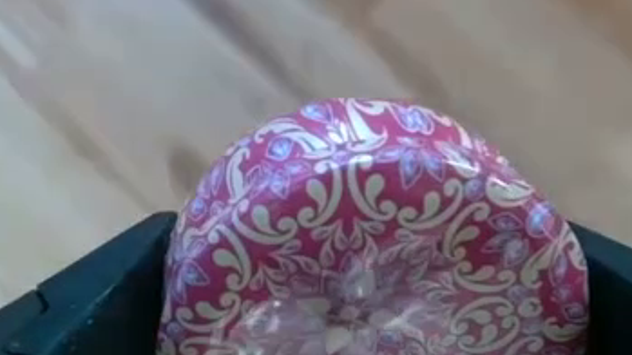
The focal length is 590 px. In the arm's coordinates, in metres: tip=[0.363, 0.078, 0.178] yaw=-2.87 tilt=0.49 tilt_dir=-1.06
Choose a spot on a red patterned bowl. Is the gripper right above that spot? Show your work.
Red patterned bowl: pixel (373, 283)
Where the gripper would land: (365, 234)
Gap right in the picture ≈ 0.003 m
Gap up in the picture ≈ -0.006 m
Picture right, in the arm's axes = (cos(yaw), sin(yaw)) = (cos(-2.87), sin(-2.87)) = (-0.963, -0.268)
Picture up, in the arm's axes = (-sin(yaw), cos(yaw)) = (0.268, -0.963)
Move = gap right × picture right + gap up × picture up = 0.003 × (-0.963, -0.268) + (-0.006) × (0.268, -0.963) = (-0.004, 0.005) m
New position = tip + move = (0.363, 0.078) + (-0.004, 0.005) = (0.359, 0.083) m
Distance to move = √((-0.004)² + 0.005²) = 0.006 m
Lined up (within 0.02 m)? 0.006 < 0.02, so yes
